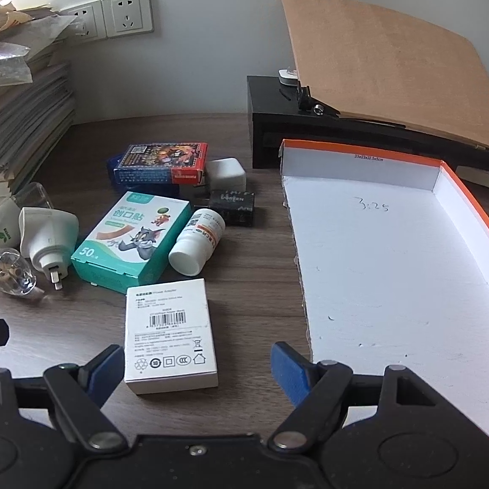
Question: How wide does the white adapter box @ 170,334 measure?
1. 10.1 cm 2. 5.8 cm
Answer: 2. 5.8 cm

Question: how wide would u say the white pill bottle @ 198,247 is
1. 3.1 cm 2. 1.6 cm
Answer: 1. 3.1 cm

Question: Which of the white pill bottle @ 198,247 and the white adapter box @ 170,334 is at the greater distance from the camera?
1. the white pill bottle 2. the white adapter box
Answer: 1. the white pill bottle

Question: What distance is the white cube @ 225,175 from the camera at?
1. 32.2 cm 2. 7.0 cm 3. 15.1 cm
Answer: 1. 32.2 cm

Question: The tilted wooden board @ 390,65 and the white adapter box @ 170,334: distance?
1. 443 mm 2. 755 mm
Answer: 1. 443 mm

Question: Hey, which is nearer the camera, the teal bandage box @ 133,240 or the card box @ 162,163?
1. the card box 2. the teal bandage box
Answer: 2. the teal bandage box

